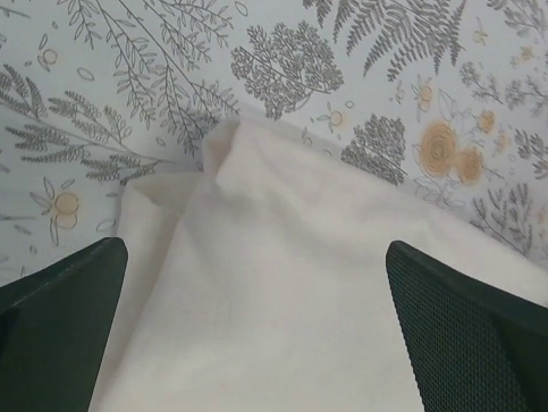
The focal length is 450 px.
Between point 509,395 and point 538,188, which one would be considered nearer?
point 509,395

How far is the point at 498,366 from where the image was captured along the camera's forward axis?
8.2 centimetres

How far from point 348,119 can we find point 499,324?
0.703ft

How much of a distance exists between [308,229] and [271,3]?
126 mm

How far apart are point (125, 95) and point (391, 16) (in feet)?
0.591

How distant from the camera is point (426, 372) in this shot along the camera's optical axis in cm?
11.7

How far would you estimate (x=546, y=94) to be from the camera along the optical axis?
0.388m

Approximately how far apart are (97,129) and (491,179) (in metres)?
0.308

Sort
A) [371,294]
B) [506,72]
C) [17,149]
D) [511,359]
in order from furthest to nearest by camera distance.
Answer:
[506,72] → [371,294] → [17,149] → [511,359]

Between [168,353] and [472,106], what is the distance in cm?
28.1

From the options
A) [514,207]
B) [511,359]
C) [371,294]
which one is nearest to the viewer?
[511,359]

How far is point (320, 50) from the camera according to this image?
0.264 meters

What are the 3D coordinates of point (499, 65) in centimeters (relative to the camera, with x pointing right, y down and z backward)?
(17.6, -11.0, -34.9)

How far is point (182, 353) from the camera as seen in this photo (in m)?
0.205

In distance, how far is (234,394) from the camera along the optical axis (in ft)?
0.740

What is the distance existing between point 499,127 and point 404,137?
106 millimetres

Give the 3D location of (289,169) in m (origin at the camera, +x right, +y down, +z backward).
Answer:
(0.008, -0.018, -0.220)

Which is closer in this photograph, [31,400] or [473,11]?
[31,400]

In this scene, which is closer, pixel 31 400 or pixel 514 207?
pixel 31 400

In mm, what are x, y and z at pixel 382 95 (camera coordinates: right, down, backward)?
(72, -73, -294)

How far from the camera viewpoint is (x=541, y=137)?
0.395 meters

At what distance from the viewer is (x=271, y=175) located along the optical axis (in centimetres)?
21.4

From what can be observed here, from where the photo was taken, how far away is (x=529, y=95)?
376mm
